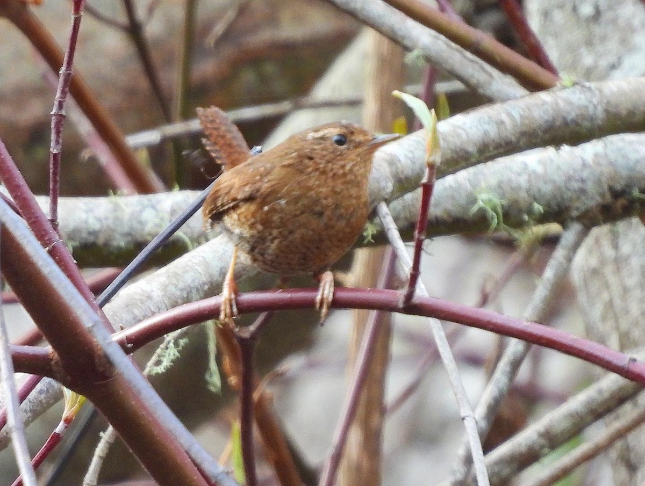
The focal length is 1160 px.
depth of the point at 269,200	43.4 cm.
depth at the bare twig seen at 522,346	48.3 cm.
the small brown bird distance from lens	42.7 cm.
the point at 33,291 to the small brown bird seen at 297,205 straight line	14.8 cm.
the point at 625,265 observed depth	59.8 cm.
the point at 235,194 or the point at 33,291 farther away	The point at 235,194.
